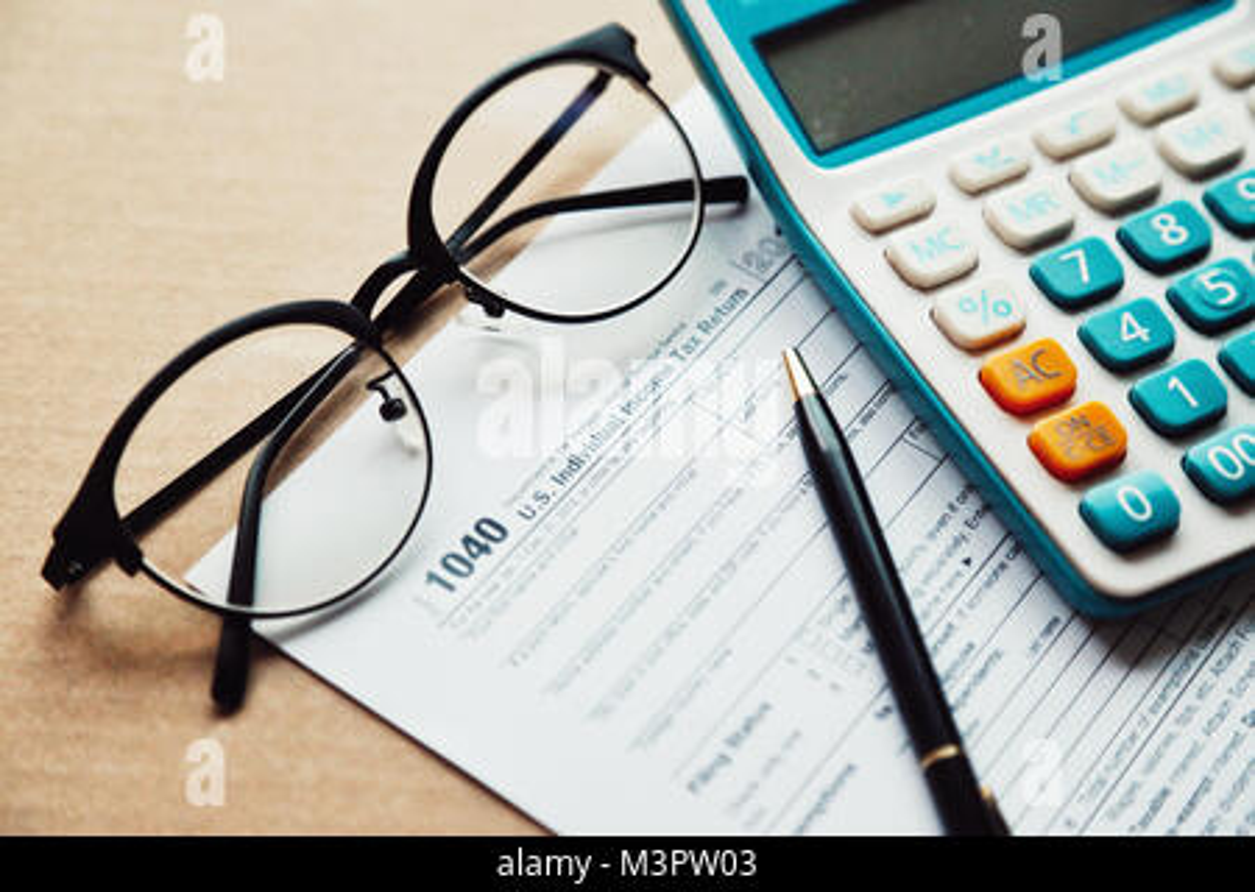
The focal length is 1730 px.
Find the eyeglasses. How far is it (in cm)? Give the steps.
Position in the image: (350, 355)
Edges: (54, 583), (656, 98)
Size in the image = √((656 − 54)² + (583 − 98)²) = 773 px
Physical size ≈ 14.0 cm
Distance = focal length × physical size ÷ size in the image = 1730 × 14.0 ÷ 773 = 31.3 cm
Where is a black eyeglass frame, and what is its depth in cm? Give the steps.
Position in the image: (366, 327)
Edges: (54, 583), (651, 93)
Size in the image = √((651 − 54)² + (583 − 93)²) = 772 px
Physical size ≈ 13.6 cm
Distance = focal length × physical size ÷ size in the image = 1730 × 13.6 ÷ 772 = 30.5 cm
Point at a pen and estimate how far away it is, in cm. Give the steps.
Position in the image: (891, 614)
Edges: (785, 352), (974, 832)
Size in the image = √((974 − 785)² + (832 − 352)²) = 516 px
Physical size ≈ 8.5 cm
Distance = focal length × physical size ÷ size in the image = 1730 × 8.5 ÷ 516 = 28.5 cm
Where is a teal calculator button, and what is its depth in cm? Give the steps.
Position in the image: (1130, 511)
Edges: (1083, 517), (1178, 503)
Size in the image = √((1178 − 1083)² + (517 − 503)²) = 96 px
Physical size ≈ 1.6 cm
Distance = focal length × physical size ÷ size in the image = 1730 × 1.6 ÷ 96 = 28.8 cm
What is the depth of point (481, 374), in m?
0.318
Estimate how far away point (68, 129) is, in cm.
34.9
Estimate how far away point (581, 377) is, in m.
0.318
